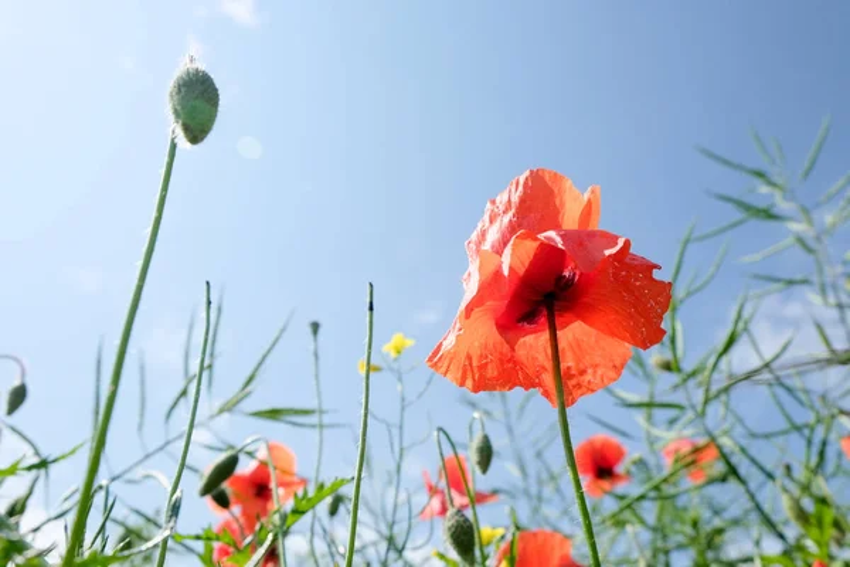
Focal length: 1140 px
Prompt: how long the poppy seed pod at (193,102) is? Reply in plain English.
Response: Physically, the poppy seed pod at (193,102) is about 2.0 centimeters in length.

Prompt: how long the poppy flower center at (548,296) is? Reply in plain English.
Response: Physically, the poppy flower center at (548,296) is about 2.4 centimeters in length.

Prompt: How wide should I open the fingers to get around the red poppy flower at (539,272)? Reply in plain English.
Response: The red poppy flower at (539,272) has a width of 7.1 centimeters.

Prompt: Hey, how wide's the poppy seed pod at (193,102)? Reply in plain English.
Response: The poppy seed pod at (193,102) is approximately 1.1 centimeters in width.

